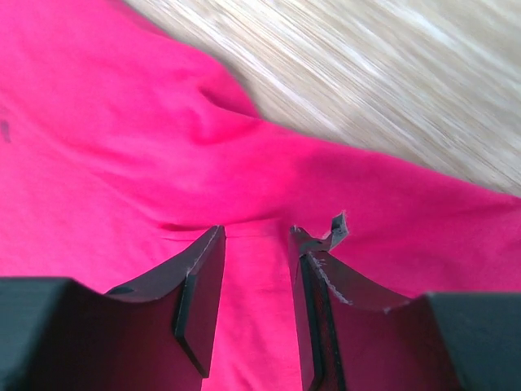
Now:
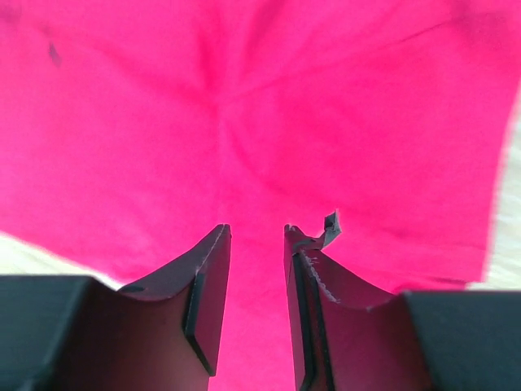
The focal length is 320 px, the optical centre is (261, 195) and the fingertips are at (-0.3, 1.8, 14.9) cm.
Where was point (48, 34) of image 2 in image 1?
[2, 113]
